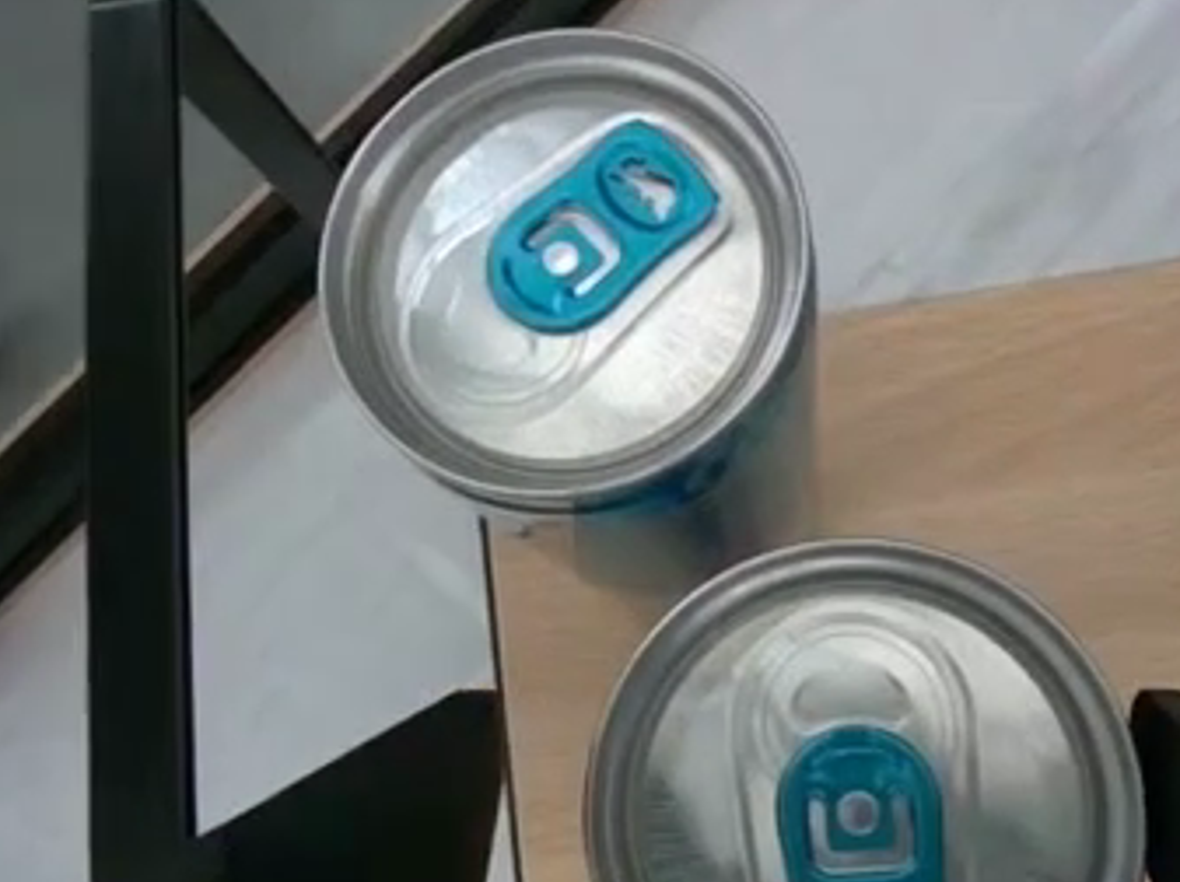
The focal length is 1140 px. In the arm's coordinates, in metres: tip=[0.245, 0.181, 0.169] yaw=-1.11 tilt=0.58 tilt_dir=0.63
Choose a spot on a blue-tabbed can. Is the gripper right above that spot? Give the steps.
Blue-tabbed can: pixel (856, 817)
Where the gripper would land: (804, 736)
Error right in the image ≈ 0.004 m
Error up in the image ≈ -0.008 m
Image right, in the arm's axes = (cos(yaw), sin(yaw)) = (cos(-1.11), sin(-1.11)) = (0.445, -0.896)
Image up, in the arm's axes = (-sin(yaw), cos(yaw)) = (0.896, 0.445)
Move = error right × image right + error up × image up = 0.004 × (0.445, -0.896) + (-0.008) × (0.896, 0.445) = (-0.005, -0.007) m
Target = tip + move = (0.245, 0.181) + (-0.005, -0.007) = (0.240, 0.174) m
Length of the move = √((-0.005)² + (-0.007)²) = 0.009 m
Lined up (within 0.02 m)? 0.009 < 0.02, so yes
